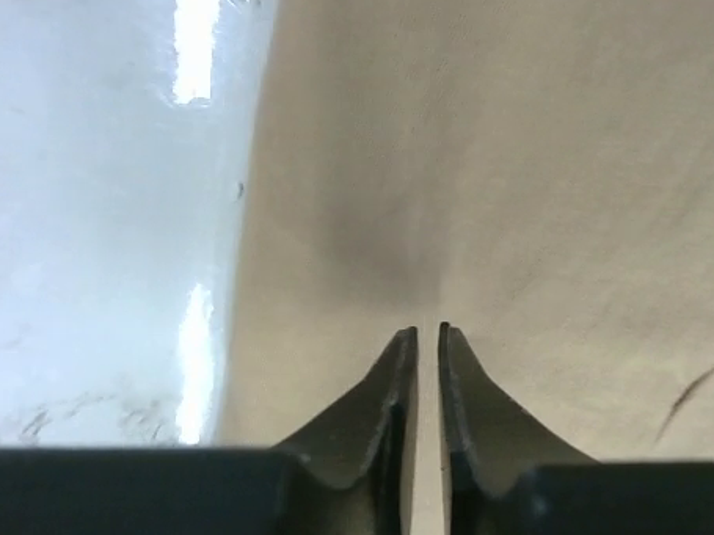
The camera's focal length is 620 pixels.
Would the gripper have to move left or right to meet the tan cloth at (581, 124)? -> Right.
how far forward along the approach axis is the tan cloth at (581, 124) relative to the finger tips -> 36 mm.
